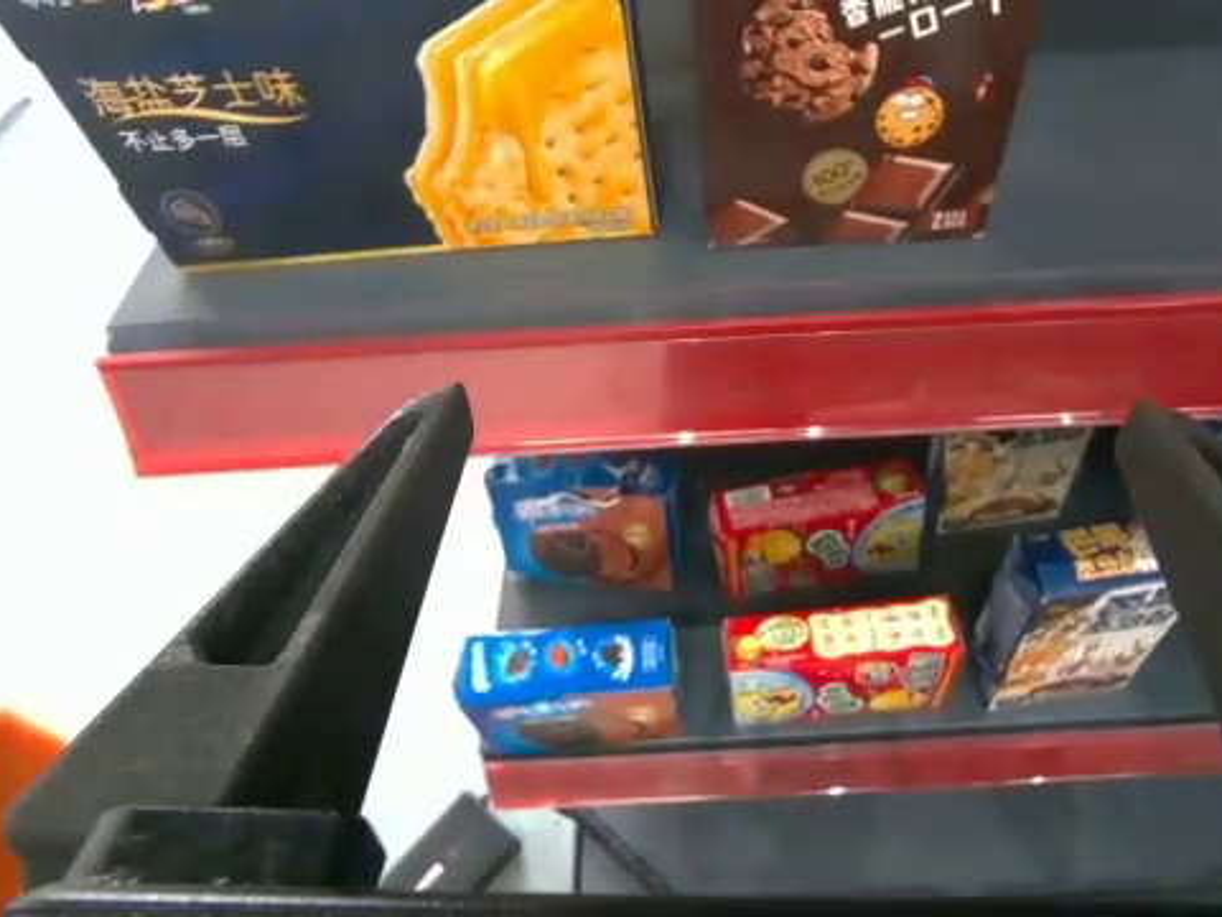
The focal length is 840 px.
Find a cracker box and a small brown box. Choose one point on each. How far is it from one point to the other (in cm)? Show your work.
Cracker box: pixel (866, 658), depth ≈ 54.1 cm
Small brown box: pixel (856, 87), depth ≈ 24.1 cm
Offset across the image ≈ 23.9 cm
Depth offset = 54.1 - 24.1 = 30.0 cm
Distance = √(offset across the image² + depth offset²) = √(23.9² + 30.0²) = 38.4 cm
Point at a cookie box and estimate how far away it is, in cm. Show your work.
Pixel: (566, 689)
Opposite edges: (459, 698), (672, 681)
Span in the image = √((672 - 459)² + (698 - 681)²) = 214 px
Actual span ≈ 13.5 cm
Distance from the camera = focal length × actual span / span in the image = 840 × 13.5 / 214 = 53.0 cm
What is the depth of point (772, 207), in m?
0.271
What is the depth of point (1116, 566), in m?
0.493
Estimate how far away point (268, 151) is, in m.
0.249
